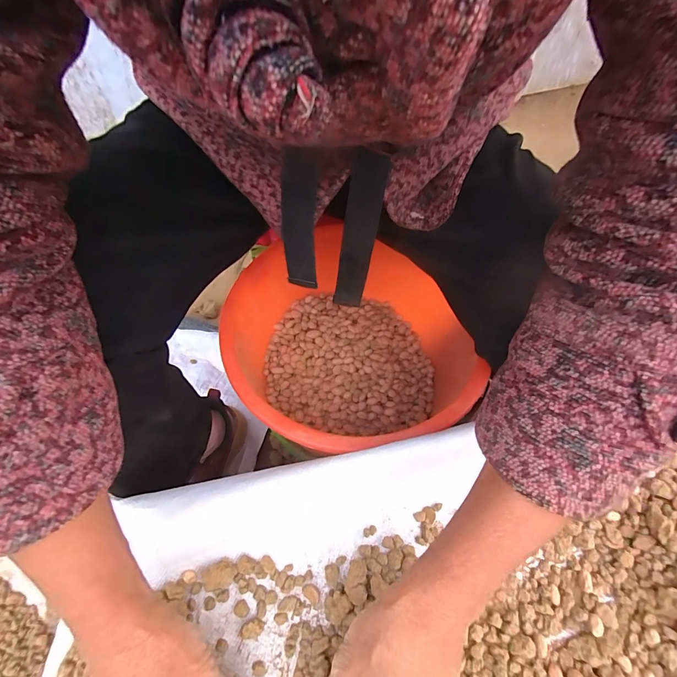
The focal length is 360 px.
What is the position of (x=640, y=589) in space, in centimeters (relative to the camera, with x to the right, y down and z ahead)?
(24.0, 20.0, 28.3)

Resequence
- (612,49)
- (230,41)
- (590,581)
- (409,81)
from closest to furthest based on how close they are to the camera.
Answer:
(230,41)
(409,81)
(612,49)
(590,581)

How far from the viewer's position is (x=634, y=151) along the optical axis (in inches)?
5.75

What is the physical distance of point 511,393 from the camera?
20.2 cm

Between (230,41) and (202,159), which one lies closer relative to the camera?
(230,41)

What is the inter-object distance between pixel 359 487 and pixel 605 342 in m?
0.221

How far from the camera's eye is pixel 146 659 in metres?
0.188

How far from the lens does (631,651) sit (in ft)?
0.862

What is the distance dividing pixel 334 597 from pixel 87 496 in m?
0.195

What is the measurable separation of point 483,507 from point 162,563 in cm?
24.8

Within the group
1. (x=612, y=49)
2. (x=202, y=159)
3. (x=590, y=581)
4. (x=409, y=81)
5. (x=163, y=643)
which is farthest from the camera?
(x=202, y=159)

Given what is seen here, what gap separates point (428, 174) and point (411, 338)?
284 millimetres

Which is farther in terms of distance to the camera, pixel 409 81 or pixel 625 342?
pixel 625 342

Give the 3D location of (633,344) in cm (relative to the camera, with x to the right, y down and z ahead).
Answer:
(13.1, 0.3, 15.8)

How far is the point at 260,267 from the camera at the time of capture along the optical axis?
17.68 inches

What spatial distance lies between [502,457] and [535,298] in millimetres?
95

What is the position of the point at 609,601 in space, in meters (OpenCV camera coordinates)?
(0.216, 0.210, 0.284)

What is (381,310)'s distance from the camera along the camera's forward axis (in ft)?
1.821

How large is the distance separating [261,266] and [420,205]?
0.695ft

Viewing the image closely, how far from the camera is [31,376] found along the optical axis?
0.158 m

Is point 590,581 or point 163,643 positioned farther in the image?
point 590,581

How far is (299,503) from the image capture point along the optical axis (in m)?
0.292

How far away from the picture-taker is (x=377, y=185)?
12.14 inches
